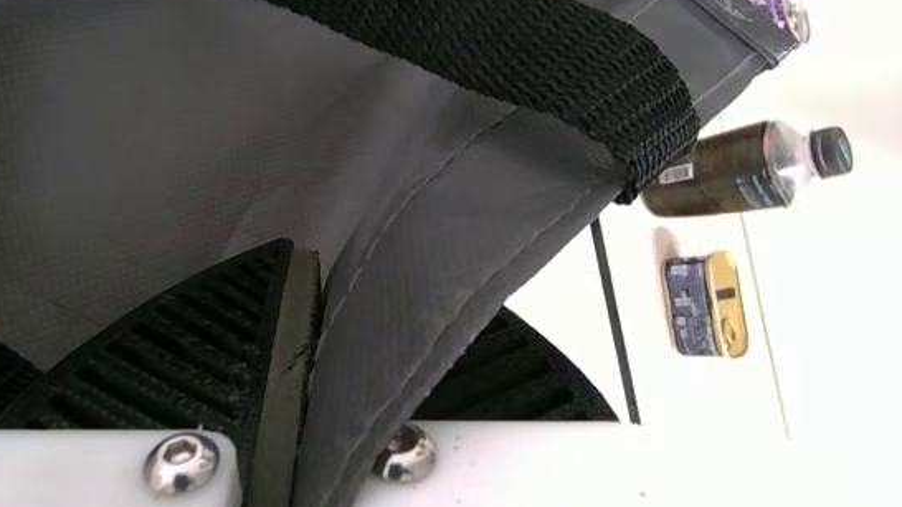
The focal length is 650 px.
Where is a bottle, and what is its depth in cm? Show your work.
Location: (754, 167)
Opposite edges: (741, 130), (751, 209)
Size in the image = sqrt((751 - 741)^2 + (209 - 130)^2) = 80 px
Real size: about 6.9 cm
Distance from the camera = focal length * real size / size in the image = 650 * 6.9 / 80 = 56.1 cm
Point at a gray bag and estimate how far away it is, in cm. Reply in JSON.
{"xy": [169, 113], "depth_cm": 18.7}
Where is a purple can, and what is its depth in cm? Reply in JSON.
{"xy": [782, 2], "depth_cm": 52.1}
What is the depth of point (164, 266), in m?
0.17
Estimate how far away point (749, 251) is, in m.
0.74
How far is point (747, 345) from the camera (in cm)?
61.3
